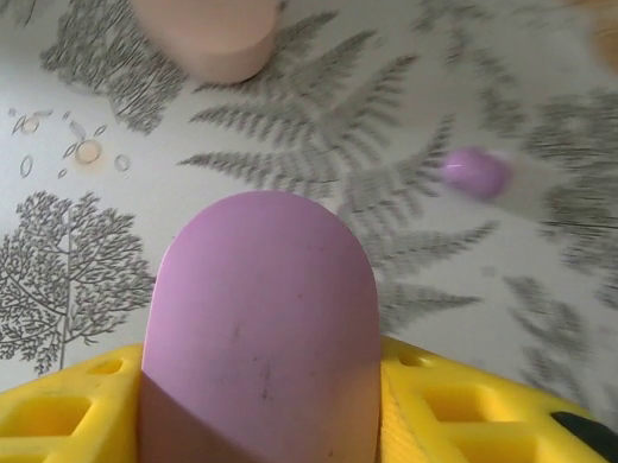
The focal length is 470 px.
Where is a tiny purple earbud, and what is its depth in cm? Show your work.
Position in the image: (477, 172)
Opposite edges: (445, 157), (504, 187)
Size in pixels = √((504 - 445)² + (187 - 157)²) = 66 px
True size ≈ 2.2 cm
Depth = focal length · true size / size in pixels = 470 · 2.2 / 66 = 15.7 cm
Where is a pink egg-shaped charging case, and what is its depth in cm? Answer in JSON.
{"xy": [259, 319], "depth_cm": 7.7}
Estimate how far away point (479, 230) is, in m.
0.16
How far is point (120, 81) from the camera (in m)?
0.18
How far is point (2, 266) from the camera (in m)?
0.15
